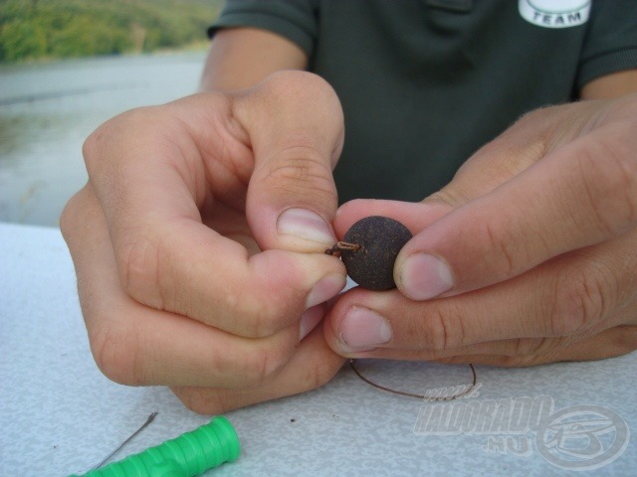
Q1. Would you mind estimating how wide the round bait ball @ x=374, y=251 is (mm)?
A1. 19

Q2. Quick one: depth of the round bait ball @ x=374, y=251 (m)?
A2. 0.225

